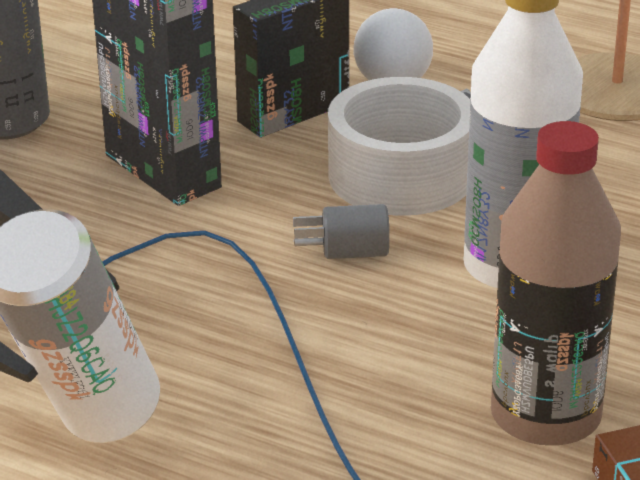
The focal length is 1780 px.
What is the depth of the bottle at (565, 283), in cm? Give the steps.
True size ≈ 6.0 cm
Edges: (498, 279), (615, 287)
Size in pixels = √((615 - 498)² + (287 - 279)²) = 117 px
Distance = focal length · true size / size in pixels = 1780 · 6.0 / 117 = 91.3 cm
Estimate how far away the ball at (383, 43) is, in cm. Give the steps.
True size ≈ 5.6 cm
Edges: (354, 45), (432, 42)
Size in pixels = √((432 - 354)² + (45 - 42)²) = 78 px
Distance = focal length · true size / size in pixels = 1780 · 5.6 / 78 = 127.8 cm
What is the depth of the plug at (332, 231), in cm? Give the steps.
True size ≈ 5.8 cm
Edges: (294, 234), (389, 229)
Size in pixels = √((389 - 294)² + (234 - 229)²) = 95 px
Distance = focal length · true size / size in pixels = 1780 · 5.8 / 95 = 108.7 cm
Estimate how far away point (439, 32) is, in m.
1.351
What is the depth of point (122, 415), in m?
0.880
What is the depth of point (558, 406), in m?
0.940
